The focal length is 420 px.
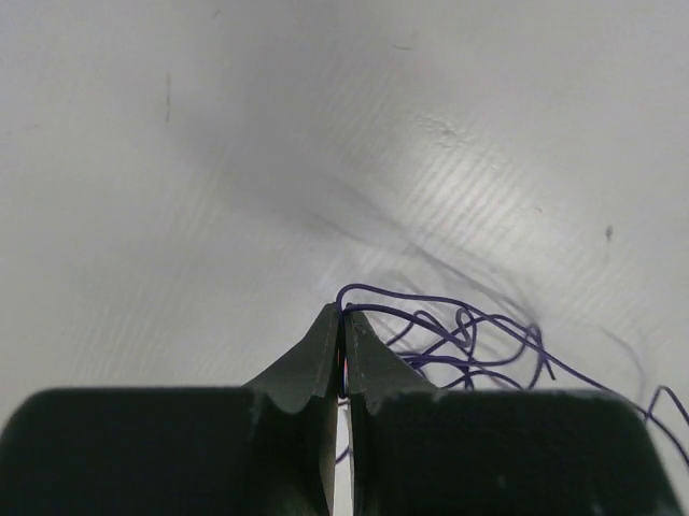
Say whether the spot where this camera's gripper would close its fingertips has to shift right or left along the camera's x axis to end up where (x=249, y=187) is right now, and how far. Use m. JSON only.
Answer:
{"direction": "left", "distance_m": 0.038}

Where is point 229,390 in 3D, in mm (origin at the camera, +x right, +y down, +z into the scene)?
(-10, 10, 34)

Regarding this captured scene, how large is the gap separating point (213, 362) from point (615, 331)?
192 millimetres

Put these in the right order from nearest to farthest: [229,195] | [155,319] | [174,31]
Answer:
1. [174,31]
2. [229,195]
3. [155,319]

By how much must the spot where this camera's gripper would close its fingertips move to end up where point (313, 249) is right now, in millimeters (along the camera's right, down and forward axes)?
(-12, -23, 31)

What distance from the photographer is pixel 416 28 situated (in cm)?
14.6

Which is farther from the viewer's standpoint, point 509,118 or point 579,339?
point 579,339

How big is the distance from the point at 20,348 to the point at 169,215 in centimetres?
10.9

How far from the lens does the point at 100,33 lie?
0.486 feet

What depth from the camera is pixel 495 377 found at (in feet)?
0.679

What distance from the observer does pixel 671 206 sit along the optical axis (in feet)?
0.565

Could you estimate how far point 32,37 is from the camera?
5.86 inches

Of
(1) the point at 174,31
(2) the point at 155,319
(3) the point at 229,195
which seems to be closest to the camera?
(1) the point at 174,31

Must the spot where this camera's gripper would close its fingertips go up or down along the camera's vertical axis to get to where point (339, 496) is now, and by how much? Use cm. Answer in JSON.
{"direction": "down", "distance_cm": 11.6}

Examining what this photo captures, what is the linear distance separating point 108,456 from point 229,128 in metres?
0.148

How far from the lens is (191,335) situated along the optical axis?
199 mm

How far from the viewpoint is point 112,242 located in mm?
180

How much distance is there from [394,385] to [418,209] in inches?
4.22

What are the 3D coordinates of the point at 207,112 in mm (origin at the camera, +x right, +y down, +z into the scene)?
(-53, -57, 158)

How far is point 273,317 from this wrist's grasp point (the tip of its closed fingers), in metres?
0.055

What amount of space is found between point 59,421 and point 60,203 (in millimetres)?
175

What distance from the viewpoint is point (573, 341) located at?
199 mm

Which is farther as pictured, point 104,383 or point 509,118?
point 104,383

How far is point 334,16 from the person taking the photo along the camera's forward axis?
145 millimetres

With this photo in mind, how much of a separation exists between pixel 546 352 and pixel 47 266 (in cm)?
23.2

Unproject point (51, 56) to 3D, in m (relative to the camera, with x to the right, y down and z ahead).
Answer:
(-0.107, -0.075, 0.151)

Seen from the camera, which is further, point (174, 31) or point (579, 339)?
point (579, 339)
